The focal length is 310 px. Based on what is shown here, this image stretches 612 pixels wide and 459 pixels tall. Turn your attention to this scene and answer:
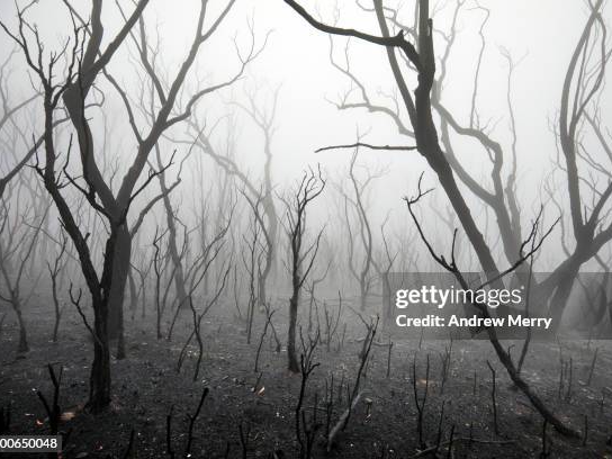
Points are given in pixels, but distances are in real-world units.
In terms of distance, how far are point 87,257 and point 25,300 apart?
5813 millimetres

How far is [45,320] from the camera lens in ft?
18.4

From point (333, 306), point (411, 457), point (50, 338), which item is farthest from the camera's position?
point (333, 306)

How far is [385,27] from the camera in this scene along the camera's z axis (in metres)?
3.50

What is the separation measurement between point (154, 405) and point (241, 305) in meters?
5.52

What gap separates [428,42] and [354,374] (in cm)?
378

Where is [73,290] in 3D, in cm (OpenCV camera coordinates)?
(-694, 185, 959)

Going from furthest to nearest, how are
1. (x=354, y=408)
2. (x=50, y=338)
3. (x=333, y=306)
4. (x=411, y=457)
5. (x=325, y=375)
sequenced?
(x=333, y=306)
(x=50, y=338)
(x=325, y=375)
(x=354, y=408)
(x=411, y=457)

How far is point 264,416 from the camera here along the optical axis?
294cm

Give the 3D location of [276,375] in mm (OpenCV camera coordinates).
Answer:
(-354, 1785, 3784)

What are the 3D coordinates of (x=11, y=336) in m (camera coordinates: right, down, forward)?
(-4.23, 1.55, 4.66)

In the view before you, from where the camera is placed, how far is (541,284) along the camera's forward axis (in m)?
5.47

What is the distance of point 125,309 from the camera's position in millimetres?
6989

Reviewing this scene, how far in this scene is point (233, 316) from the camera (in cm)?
698

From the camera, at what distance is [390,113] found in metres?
7.70

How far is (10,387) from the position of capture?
129 inches

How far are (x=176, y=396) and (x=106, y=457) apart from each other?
0.86 m

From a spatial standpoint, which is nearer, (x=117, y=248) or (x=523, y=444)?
(x=523, y=444)

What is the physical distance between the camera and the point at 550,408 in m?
3.44

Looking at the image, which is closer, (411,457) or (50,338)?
(411,457)

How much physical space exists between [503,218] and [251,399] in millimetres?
5894

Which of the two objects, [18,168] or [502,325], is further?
[502,325]

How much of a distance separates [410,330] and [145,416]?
5.20 metres
